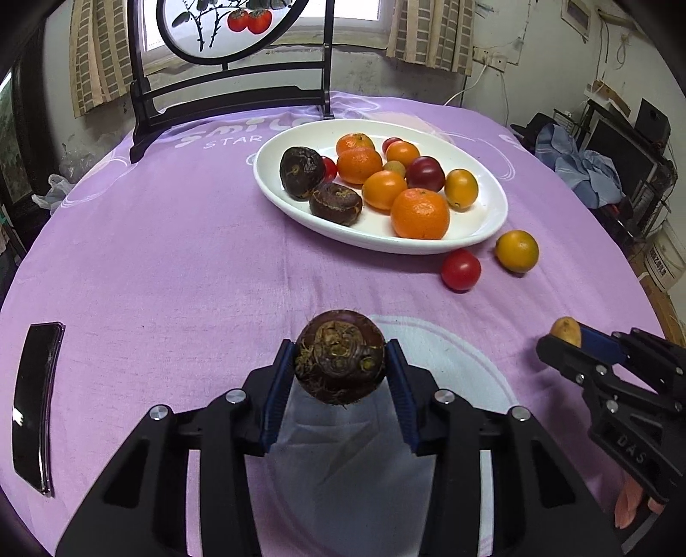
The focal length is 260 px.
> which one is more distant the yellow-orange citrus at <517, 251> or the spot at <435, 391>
The yellow-orange citrus at <517, 251> is further.
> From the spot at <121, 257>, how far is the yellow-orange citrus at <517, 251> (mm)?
It comes to 350 mm.
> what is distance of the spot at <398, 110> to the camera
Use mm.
Somewhere near 412 mm.
